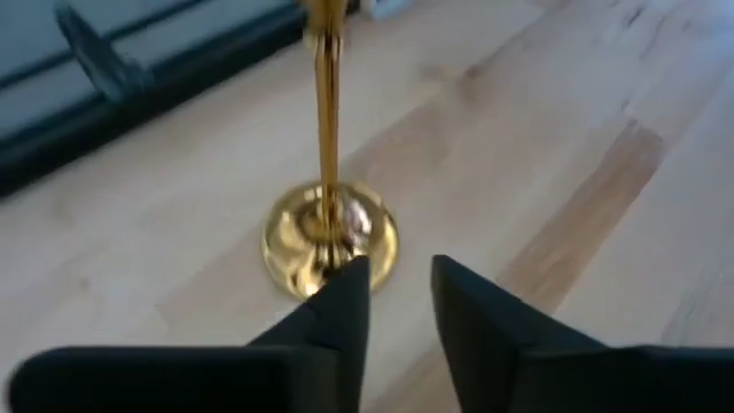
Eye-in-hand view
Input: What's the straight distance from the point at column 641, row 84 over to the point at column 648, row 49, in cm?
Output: 4.5 cm.
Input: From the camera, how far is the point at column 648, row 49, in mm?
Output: 289 mm.
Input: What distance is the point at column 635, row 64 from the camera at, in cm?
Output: 27.9 cm.
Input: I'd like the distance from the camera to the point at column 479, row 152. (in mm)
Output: 226 mm.
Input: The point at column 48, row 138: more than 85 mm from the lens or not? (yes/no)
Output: Yes.
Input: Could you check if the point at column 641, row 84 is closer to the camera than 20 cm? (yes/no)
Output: No.
